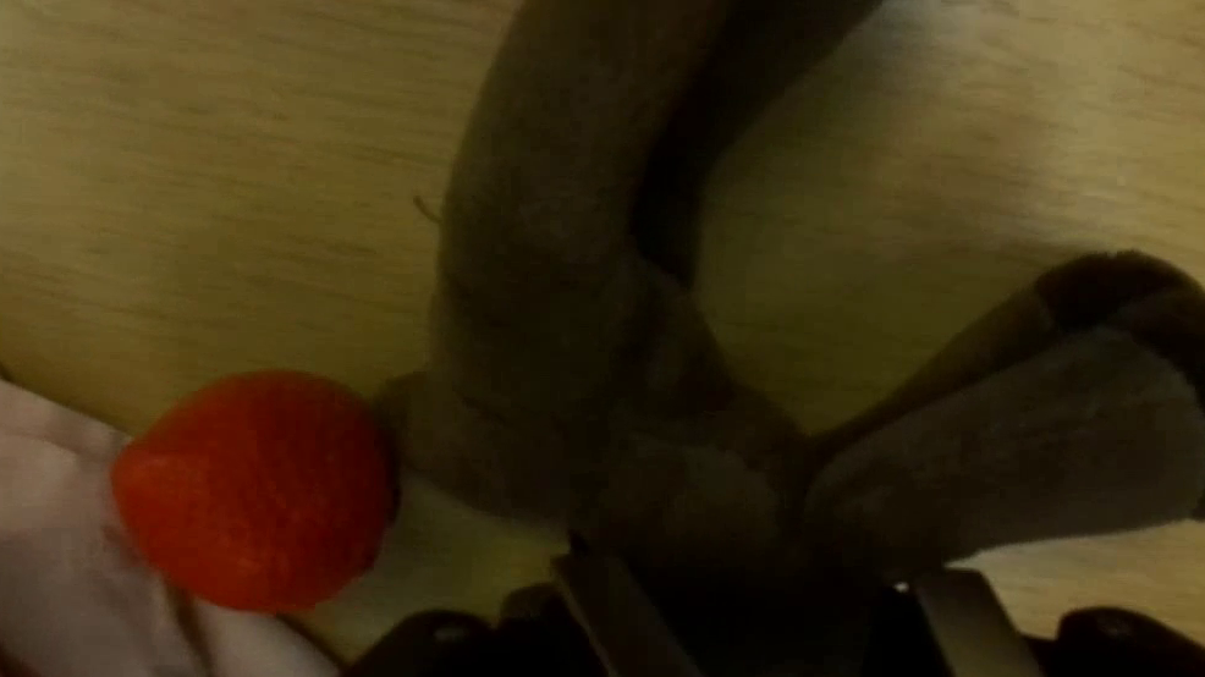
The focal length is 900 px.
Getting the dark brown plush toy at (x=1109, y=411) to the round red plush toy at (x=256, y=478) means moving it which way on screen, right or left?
left
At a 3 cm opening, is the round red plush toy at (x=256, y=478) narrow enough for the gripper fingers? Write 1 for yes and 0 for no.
0
